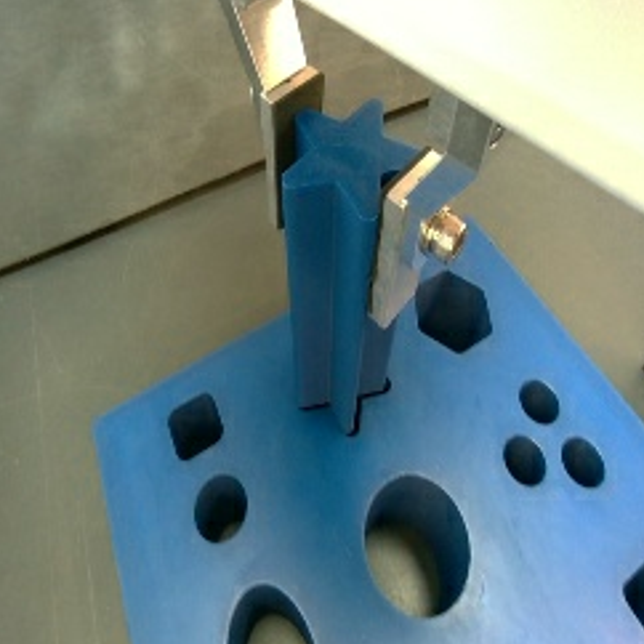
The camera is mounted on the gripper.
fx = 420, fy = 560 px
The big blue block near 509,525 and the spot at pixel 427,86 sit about 32.2 cm from each other.
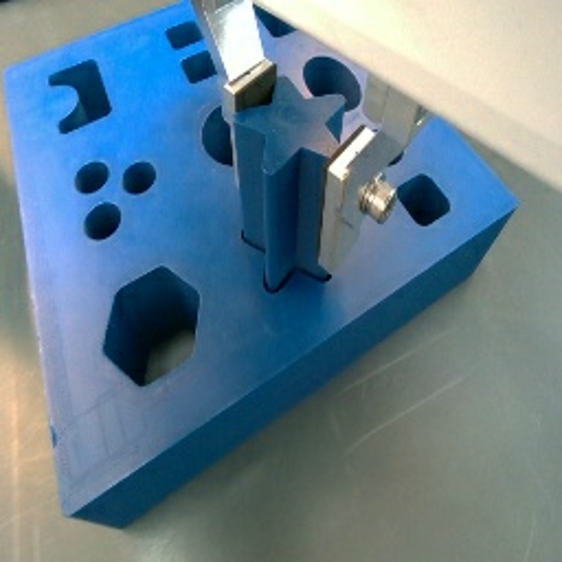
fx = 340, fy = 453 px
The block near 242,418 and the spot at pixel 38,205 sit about 13.4 cm from each other.
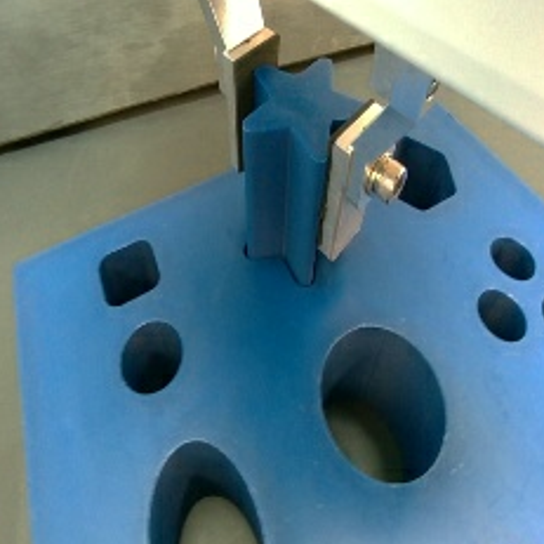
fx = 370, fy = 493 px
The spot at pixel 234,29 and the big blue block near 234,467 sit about 11.1 cm from each other.
